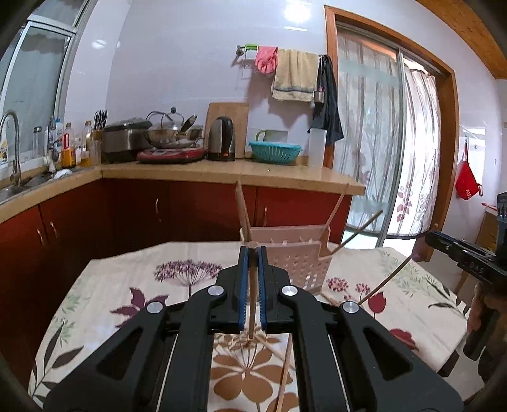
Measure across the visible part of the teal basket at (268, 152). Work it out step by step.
Physical size: about 23.9 cm
Edge pixels: (251, 150), (298, 155)
Apparent size = sqrt((298 - 251)^2 + (155 - 150)^2) = 47 px
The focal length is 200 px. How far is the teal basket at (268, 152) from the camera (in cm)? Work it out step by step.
Depth = focal length * physical size / apparent size = 200 * 23.9 / 47 = 101.7 cm
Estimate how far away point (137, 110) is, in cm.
112.4
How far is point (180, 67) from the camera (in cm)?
103.2
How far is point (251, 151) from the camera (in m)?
1.15
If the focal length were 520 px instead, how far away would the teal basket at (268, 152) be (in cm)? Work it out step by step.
Depth = focal length * physical size / apparent size = 520 * 23.9 / 47 = 264.4 cm
